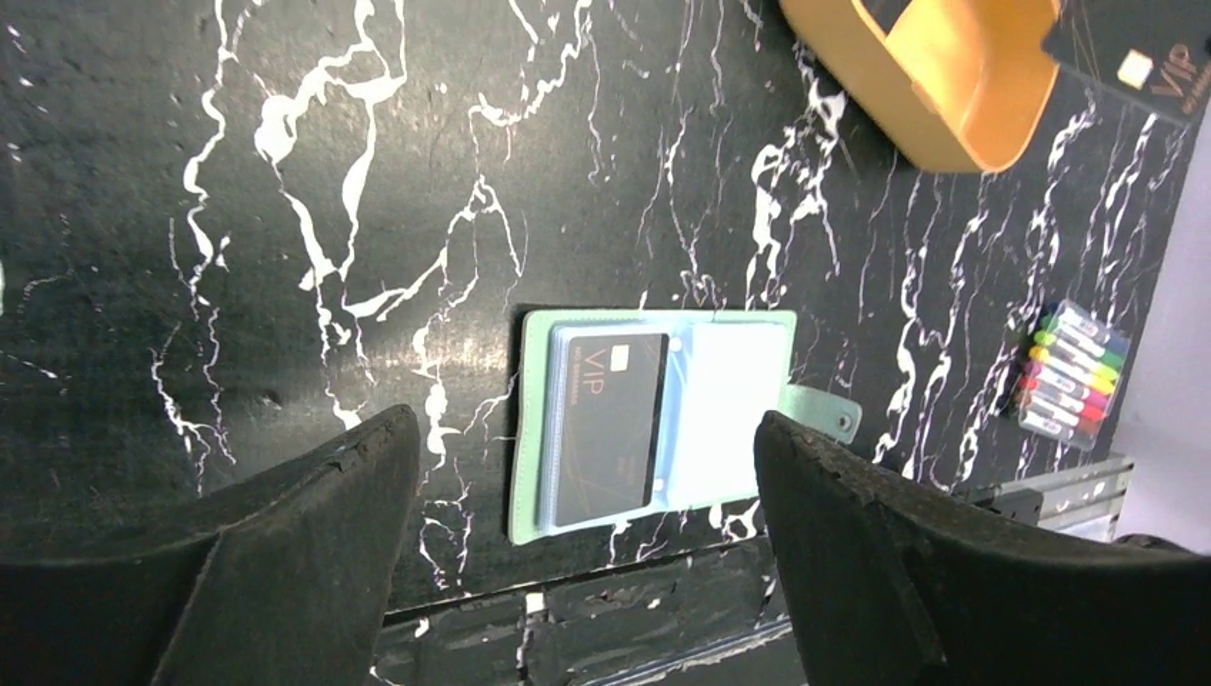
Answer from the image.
The black VIP credit card at 616,363 — how long is it?
A. 17.6 cm
B. 4.1 cm
C. 36.7 cm
D. 8.5 cm
D.
What's the depth to the black VIP credit card at 616,363?
A. 9.2 cm
B. 27.0 cm
C. 15.7 cm
D. 46.4 cm
B.
